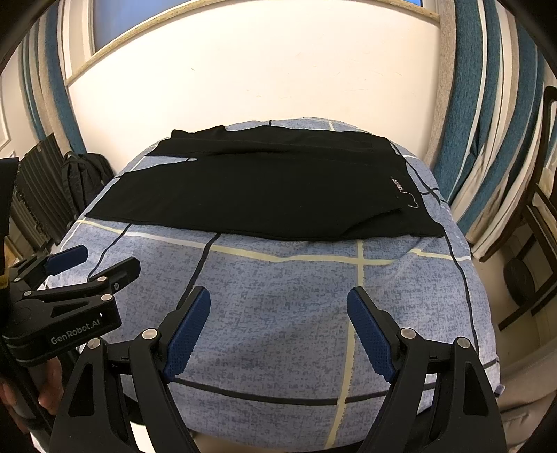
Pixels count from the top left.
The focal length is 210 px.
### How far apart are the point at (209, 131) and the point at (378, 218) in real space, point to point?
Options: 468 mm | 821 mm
468 mm

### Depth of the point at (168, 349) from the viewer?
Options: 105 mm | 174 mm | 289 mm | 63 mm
63 mm

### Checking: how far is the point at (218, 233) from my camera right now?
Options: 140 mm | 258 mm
258 mm

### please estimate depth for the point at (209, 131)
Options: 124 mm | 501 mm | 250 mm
501 mm

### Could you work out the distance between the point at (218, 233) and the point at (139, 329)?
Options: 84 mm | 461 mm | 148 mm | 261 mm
148 mm

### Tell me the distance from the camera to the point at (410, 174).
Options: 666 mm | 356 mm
356 mm

